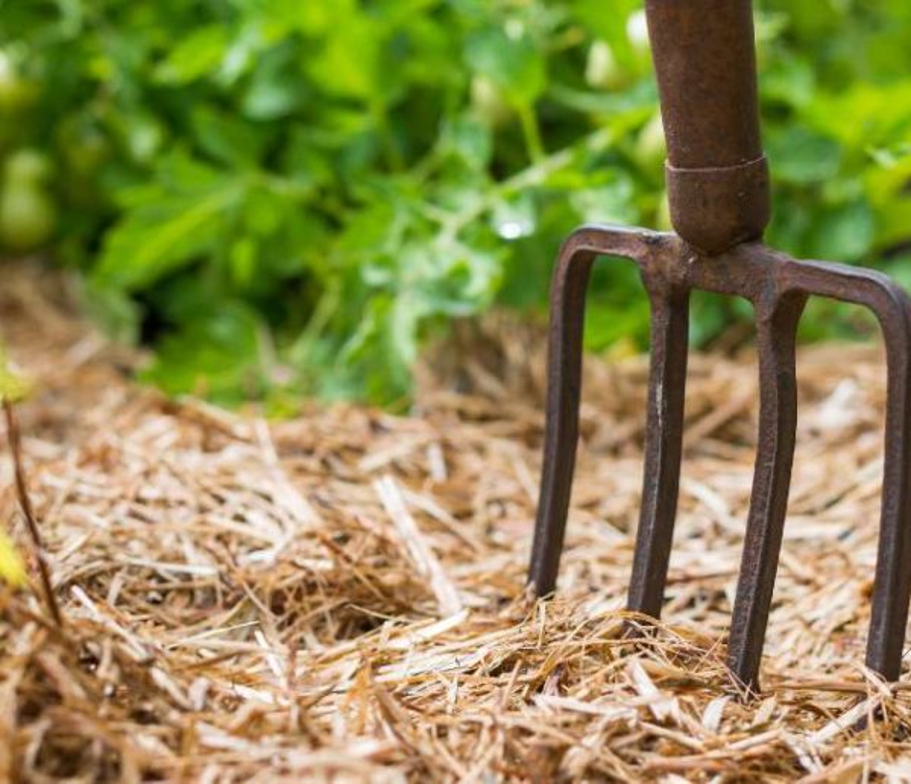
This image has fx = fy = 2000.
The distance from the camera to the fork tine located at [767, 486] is 102.0 centimetres.
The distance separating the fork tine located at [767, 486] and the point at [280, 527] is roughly 30.4 centimetres.
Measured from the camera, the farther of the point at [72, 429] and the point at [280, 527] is the point at [72, 429].
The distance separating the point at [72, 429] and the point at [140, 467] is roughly 25.3 centimetres.
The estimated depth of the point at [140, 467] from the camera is 123.4 centimetres.
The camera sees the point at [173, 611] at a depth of 109.4 centimetres.
